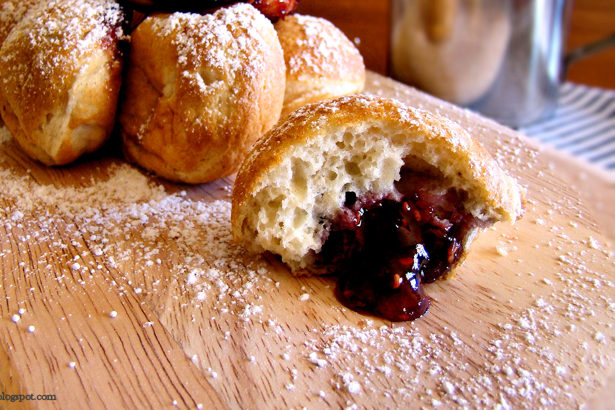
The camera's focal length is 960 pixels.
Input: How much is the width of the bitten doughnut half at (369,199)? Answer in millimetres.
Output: About 56 millimetres across.
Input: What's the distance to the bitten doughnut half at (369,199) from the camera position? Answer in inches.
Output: The depth is 7.4 inches.
